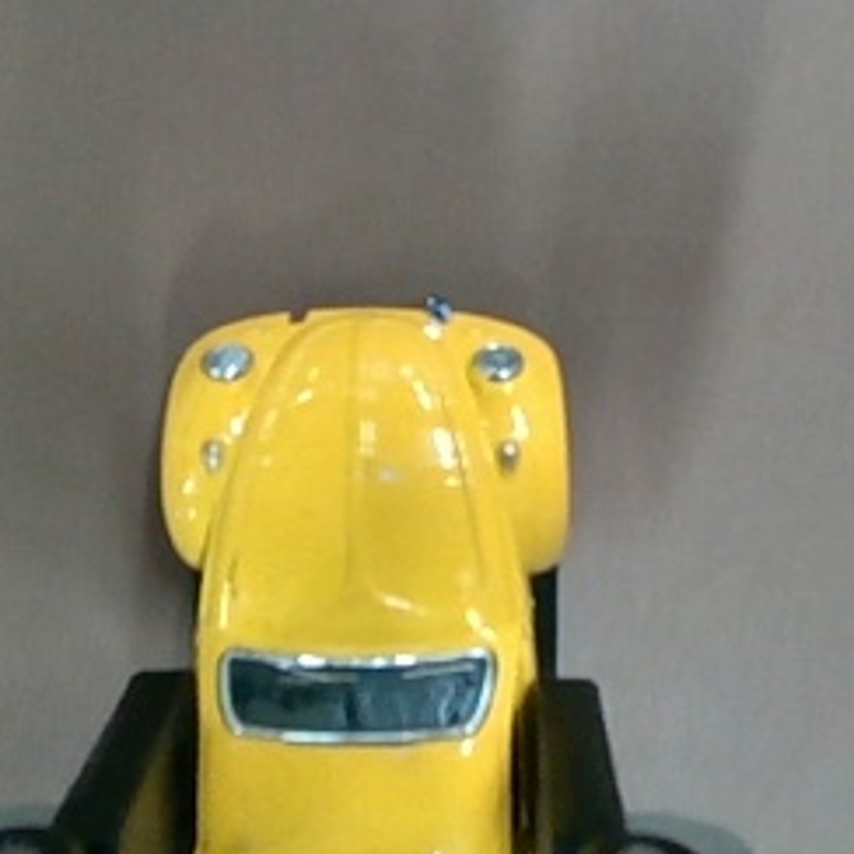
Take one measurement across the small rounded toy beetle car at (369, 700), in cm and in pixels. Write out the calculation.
True size ≈ 3.6 cm
Edges: (197, 700), (523, 700)
Size in the image = 523 - 197 = 326 px
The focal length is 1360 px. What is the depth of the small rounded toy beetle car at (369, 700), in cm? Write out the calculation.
Distance from the camera = focal length × true size / size in the image = 1360 × 3.6 / 326 = 15.0 cm
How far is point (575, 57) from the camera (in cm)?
16.5
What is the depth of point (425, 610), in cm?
14.9
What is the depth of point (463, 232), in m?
0.168
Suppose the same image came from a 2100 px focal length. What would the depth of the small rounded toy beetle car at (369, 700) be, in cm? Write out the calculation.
Distance from the camera = focal length × true size / size in the image = 2100 × 3.6 / 326 = 23.2 cm
